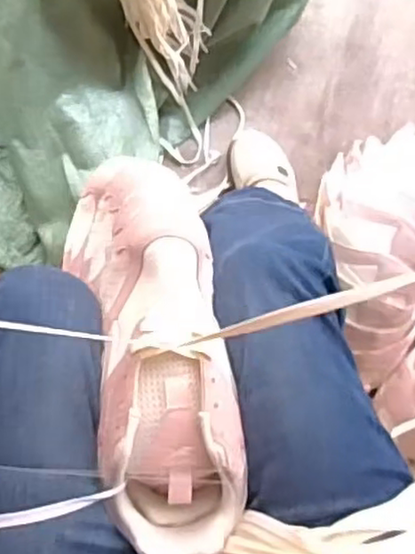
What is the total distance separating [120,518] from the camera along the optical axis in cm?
45.9

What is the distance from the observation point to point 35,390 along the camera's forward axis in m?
0.443

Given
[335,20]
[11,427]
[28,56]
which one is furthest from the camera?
[335,20]

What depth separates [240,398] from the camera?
0.486 meters

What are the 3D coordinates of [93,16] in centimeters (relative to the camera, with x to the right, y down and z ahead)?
(-14.9, -34.2, 83.7)

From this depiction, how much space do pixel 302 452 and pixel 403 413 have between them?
1.393ft

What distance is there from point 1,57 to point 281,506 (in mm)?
646

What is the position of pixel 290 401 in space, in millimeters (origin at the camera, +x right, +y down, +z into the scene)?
(56, 86, 475)

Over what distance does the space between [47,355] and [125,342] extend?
55 mm

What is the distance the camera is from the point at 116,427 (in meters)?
0.439

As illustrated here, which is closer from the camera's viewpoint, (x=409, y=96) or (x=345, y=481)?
(x=345, y=481)

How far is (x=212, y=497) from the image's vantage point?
497 millimetres

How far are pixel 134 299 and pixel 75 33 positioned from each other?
50.9 cm

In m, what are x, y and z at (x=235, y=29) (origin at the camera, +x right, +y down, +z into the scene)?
(0.040, -0.355, 0.937)

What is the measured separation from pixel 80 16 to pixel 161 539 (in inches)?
25.60

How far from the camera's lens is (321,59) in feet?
3.561

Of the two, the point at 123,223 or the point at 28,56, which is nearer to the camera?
the point at 123,223

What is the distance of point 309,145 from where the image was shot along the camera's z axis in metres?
1.045

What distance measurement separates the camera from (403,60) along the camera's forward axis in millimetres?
1102

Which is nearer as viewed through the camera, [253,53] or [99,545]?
[99,545]

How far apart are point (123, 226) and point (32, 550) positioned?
23.1 centimetres

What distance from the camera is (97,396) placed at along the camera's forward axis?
466 mm

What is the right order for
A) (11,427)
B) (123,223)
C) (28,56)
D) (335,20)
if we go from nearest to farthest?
(11,427) → (123,223) → (28,56) → (335,20)
